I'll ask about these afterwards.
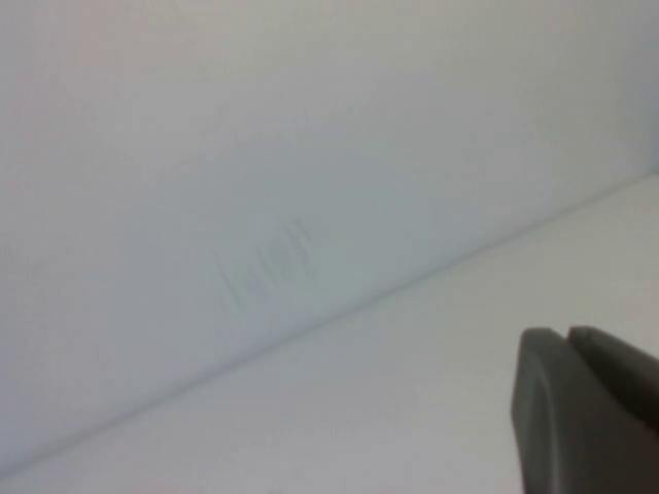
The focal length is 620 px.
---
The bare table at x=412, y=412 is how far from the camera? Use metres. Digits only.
0.524

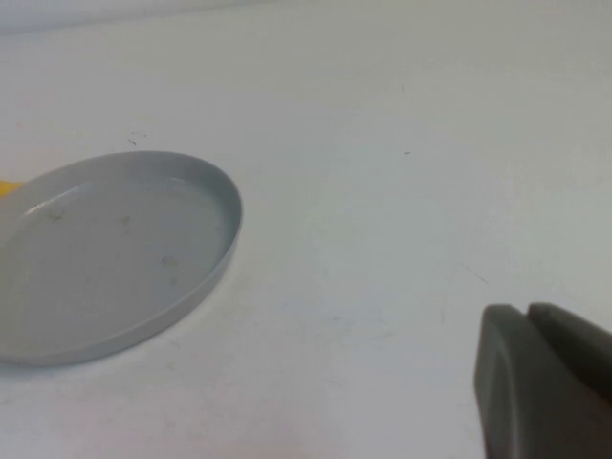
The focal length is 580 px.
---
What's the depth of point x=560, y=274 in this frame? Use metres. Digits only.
0.320

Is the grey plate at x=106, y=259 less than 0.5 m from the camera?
yep

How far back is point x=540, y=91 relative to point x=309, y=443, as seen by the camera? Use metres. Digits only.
0.210

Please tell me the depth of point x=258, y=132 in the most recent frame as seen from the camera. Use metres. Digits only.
0.462

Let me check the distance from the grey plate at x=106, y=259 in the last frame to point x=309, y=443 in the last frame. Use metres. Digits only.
0.181

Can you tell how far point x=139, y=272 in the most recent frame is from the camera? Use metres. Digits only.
0.353

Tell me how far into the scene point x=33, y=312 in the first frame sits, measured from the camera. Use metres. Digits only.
0.629

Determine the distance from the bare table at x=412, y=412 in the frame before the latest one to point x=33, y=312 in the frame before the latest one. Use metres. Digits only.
0.387

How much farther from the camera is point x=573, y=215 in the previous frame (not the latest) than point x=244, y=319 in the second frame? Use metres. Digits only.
0.408

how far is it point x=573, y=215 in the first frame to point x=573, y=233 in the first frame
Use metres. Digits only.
0.044

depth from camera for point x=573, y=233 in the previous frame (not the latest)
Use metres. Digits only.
0.690

